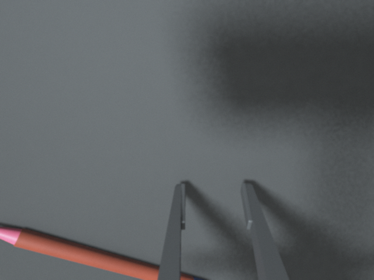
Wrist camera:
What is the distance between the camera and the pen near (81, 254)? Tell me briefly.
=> 158 millimeters from the camera.
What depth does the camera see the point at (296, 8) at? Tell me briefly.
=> Somewhere near 80 millimeters.
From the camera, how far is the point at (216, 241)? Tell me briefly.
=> 164 millimeters.
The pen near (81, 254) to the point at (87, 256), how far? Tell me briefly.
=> 4 millimeters
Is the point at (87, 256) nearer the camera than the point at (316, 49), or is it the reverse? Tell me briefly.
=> Closer: the point at (316, 49)
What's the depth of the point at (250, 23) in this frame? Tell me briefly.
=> It's about 83 millimeters away.
